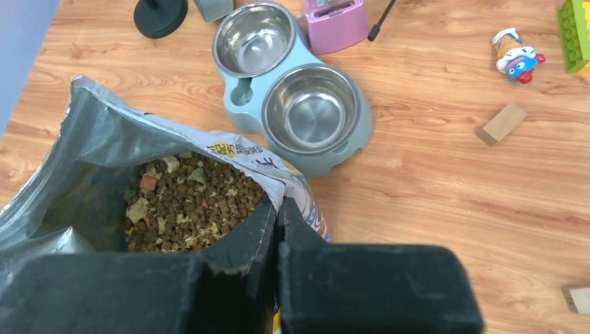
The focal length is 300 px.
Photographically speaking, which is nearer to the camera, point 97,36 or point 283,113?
point 283,113

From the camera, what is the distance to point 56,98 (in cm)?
58.8

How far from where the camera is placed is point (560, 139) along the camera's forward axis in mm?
369

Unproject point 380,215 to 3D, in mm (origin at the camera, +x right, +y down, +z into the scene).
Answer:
(117, 66, 396)

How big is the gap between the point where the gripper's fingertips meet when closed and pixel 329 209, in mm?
273

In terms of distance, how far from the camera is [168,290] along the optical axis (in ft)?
0.10

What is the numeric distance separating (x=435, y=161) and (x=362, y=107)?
0.12m

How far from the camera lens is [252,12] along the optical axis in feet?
1.52

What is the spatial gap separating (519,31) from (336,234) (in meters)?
0.38

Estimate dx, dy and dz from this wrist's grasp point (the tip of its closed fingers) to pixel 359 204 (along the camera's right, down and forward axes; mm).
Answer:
(97, 36, 256)

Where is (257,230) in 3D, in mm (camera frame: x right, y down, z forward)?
(-11, 21, 98)

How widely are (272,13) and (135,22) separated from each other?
0.976 ft

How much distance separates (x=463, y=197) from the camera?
1.241ft

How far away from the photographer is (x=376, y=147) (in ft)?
1.38

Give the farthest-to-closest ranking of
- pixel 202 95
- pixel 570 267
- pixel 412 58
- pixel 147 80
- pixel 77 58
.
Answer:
pixel 77 58 → pixel 147 80 → pixel 202 95 → pixel 412 58 → pixel 570 267

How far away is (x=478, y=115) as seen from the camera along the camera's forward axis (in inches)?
15.67

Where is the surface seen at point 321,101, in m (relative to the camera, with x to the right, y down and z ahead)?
(0.043, -0.092, 0.436)

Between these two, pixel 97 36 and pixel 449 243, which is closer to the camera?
pixel 449 243

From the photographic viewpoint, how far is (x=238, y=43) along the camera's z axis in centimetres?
47.1

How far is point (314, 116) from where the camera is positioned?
43.6 centimetres

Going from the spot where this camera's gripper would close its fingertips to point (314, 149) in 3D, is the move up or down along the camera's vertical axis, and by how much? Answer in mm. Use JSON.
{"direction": "up", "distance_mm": 38}

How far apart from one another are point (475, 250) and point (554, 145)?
165 mm

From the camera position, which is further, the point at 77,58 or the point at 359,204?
the point at 77,58

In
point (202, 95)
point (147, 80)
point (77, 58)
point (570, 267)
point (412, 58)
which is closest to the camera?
point (570, 267)

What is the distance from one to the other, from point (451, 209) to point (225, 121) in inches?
13.95

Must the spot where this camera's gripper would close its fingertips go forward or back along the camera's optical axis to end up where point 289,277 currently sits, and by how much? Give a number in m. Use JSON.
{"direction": "back", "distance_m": 0.117}

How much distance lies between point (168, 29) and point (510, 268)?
64.9 centimetres
